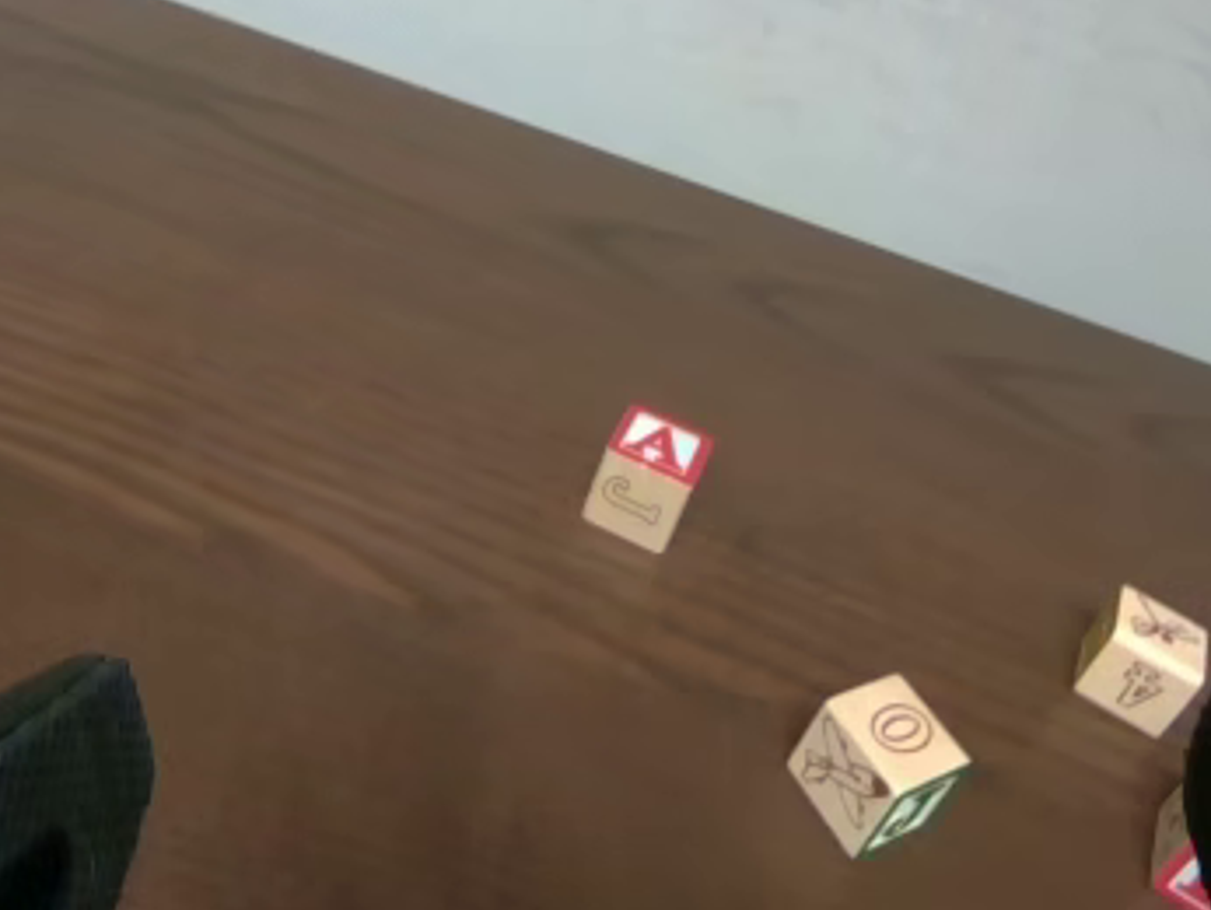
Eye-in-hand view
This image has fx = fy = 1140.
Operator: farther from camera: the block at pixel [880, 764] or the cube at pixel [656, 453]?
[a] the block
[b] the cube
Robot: [b]
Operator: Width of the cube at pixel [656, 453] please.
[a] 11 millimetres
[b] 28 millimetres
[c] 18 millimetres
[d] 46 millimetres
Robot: [b]
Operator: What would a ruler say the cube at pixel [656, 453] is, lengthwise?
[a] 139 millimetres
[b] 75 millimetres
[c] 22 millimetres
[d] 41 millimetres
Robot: [d]
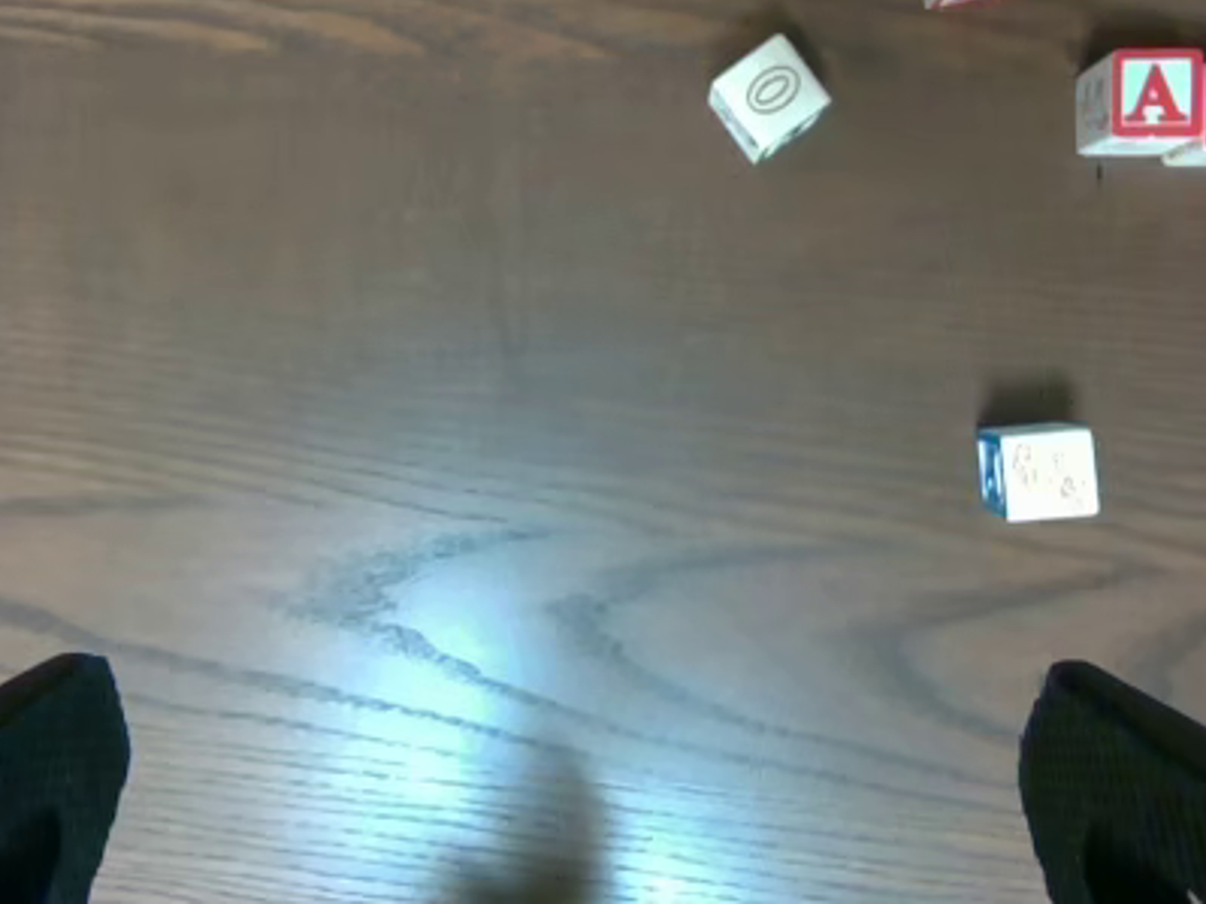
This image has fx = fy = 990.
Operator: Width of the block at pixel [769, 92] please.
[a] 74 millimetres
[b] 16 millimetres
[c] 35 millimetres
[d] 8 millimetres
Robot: [c]
